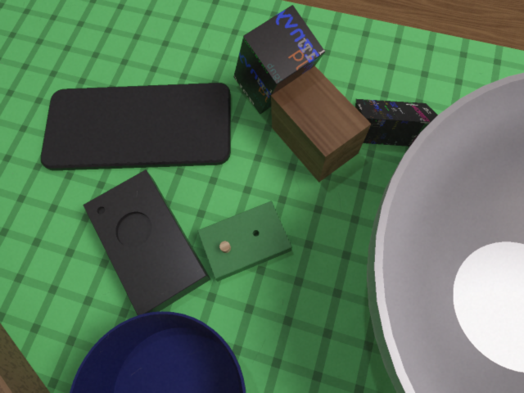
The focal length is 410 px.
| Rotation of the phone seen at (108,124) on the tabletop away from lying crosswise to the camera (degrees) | 1 |
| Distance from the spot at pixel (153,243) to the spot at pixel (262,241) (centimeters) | 8 |
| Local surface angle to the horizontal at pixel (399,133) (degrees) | 90 |
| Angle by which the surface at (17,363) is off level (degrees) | 90 |
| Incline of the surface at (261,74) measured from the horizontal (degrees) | 90 |
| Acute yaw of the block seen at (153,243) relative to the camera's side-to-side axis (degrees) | 58 |
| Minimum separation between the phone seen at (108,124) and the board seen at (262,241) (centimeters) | 5 |
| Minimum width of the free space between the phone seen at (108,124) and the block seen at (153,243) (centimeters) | 1 |
